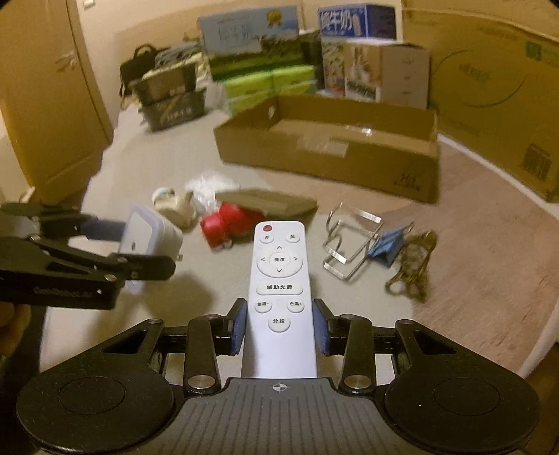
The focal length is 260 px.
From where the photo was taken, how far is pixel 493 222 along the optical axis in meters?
0.259

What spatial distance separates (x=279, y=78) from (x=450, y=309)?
2.150ft

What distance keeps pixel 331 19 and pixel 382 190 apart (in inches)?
21.32

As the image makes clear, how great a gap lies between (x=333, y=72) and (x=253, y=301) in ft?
2.363

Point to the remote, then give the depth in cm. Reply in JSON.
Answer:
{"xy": [280, 279], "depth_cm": 13.7}

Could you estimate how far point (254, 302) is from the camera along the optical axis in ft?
0.418

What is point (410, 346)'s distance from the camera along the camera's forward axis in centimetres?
6.7

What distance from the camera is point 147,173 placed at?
463 millimetres

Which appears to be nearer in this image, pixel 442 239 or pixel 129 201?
pixel 442 239

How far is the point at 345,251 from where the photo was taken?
0.260 m

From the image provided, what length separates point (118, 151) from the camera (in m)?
0.616

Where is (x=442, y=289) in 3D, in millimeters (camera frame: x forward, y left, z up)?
(209, -151, -56)

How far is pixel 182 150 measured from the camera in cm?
51.5

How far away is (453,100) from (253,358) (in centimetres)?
54.3

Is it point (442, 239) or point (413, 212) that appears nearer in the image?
point (442, 239)

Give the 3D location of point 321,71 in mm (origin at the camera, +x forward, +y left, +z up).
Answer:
(709, -127, 479)

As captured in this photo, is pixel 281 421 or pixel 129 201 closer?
pixel 281 421

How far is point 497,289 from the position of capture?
0.192m
